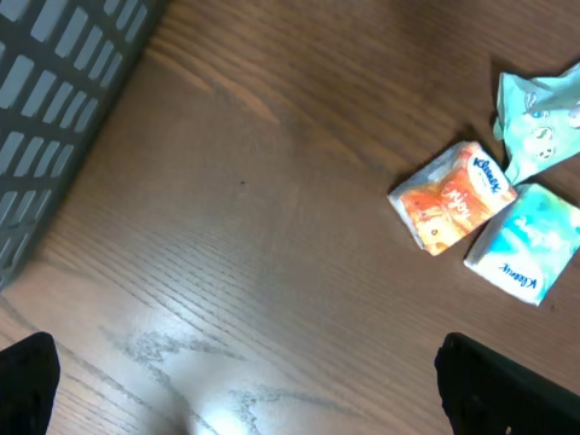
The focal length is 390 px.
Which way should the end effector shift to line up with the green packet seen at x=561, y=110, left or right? right
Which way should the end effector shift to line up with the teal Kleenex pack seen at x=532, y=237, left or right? right
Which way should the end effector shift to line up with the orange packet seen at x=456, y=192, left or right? right
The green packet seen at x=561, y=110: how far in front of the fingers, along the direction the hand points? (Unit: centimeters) about 19.7 cm
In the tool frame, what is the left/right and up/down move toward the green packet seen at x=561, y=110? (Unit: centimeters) 21.5 cm to the right, 2.3 cm up
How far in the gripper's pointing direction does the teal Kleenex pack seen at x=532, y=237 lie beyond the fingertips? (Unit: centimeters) about 16.8 cm
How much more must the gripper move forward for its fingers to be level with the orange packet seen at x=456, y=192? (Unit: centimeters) about 18.2 cm
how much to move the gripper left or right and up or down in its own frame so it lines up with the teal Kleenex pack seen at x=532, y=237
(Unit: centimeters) 20.3 cm to the right, 5.9 cm down
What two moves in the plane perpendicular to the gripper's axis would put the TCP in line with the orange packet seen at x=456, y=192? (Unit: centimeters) 14.9 cm to the right, 3.1 cm down
